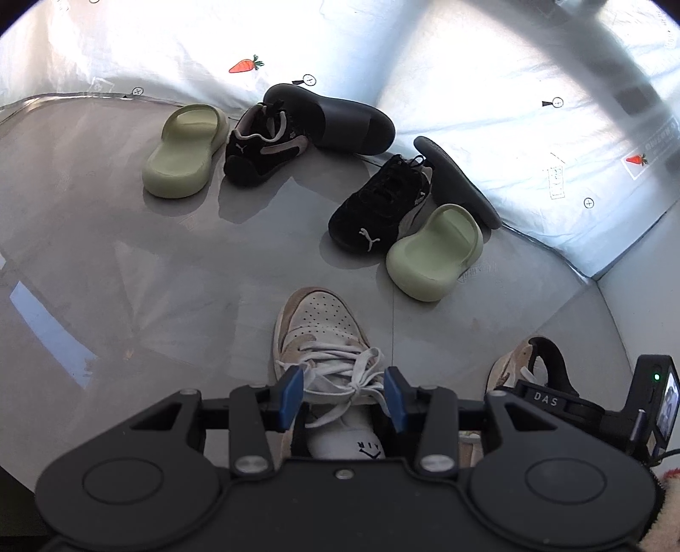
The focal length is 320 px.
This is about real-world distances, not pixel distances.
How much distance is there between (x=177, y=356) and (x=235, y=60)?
1.920ft

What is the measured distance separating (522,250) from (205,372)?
702mm

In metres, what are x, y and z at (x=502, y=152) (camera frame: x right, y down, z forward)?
(0.340, -0.312, 0.585)

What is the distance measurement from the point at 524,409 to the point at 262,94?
0.688 m

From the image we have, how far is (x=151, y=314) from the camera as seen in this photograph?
10.50 inches

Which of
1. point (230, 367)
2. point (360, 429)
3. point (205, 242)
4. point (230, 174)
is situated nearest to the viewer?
point (360, 429)

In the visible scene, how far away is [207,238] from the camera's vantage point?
34.9cm

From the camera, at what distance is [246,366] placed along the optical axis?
27.6 centimetres

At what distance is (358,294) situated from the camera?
38.3 cm

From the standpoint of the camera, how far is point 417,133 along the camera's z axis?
1.935ft

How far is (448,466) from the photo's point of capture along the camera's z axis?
5.9cm

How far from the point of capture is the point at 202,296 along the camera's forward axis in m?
0.302

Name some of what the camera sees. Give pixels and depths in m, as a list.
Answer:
- sheet (489, 77): 0.460 m

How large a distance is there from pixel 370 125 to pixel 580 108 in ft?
1.538

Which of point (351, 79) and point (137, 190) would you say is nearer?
point (137, 190)

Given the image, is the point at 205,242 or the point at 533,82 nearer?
the point at 205,242

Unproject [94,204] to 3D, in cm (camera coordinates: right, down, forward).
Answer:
(-33.5, -12.0, 31.2)

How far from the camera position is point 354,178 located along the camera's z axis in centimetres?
55.5
